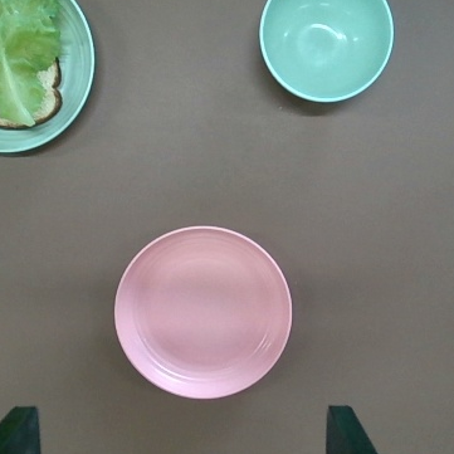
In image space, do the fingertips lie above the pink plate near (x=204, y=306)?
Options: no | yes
no
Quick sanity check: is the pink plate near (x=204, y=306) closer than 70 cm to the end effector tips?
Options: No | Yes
Yes
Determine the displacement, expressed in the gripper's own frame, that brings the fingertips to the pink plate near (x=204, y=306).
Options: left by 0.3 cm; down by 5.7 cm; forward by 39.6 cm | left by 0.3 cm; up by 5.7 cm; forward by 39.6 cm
left by 0.3 cm; down by 5.7 cm; forward by 39.6 cm
